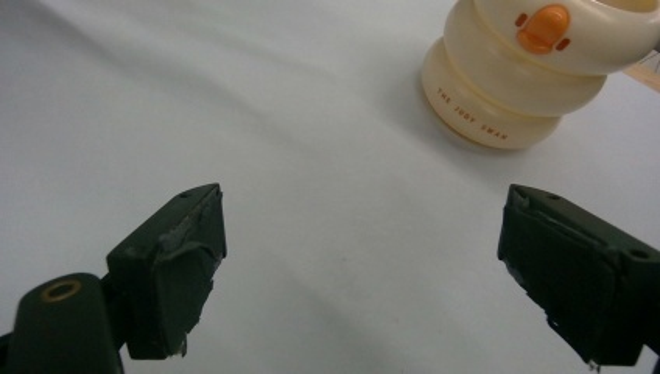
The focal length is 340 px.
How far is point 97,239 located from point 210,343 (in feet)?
0.23

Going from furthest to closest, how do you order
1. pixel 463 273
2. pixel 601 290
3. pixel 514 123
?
1. pixel 514 123
2. pixel 463 273
3. pixel 601 290

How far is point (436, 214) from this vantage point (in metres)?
0.20

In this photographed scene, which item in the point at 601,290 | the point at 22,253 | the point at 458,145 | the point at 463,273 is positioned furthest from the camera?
the point at 458,145

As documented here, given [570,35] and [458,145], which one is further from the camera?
[458,145]

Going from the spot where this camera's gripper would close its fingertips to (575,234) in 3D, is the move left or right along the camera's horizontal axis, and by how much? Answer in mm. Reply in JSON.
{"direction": "right", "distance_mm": 43}

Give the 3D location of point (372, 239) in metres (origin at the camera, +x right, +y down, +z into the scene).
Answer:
(0.023, 0.028, 0.178)

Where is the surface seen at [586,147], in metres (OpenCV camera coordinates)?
(0.200, -0.030, 0.261)

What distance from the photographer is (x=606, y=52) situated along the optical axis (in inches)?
6.38

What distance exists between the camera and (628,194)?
244 millimetres

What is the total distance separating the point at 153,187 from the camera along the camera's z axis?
166 mm

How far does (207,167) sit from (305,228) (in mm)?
61

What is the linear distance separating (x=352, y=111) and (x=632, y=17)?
0.15 m

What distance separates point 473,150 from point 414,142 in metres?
0.04

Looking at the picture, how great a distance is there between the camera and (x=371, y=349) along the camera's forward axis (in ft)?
0.49

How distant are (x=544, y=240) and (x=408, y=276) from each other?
0.10 metres

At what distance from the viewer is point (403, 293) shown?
0.548 ft

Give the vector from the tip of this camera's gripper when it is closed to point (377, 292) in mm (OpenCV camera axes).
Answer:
(15, 45, 52)

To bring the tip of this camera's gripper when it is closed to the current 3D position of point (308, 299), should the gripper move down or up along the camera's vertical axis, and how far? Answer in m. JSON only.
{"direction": "down", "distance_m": 0.046}

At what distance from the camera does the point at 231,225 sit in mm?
166

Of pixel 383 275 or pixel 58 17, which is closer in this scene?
pixel 383 275

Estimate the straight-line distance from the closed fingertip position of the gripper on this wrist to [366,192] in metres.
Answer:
0.08

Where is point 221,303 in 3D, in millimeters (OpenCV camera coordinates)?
(-47, 51, 147)

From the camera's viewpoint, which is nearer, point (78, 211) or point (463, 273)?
point (78, 211)

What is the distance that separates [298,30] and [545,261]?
235 millimetres

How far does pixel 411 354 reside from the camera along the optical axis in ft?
0.50

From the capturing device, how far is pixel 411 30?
291mm
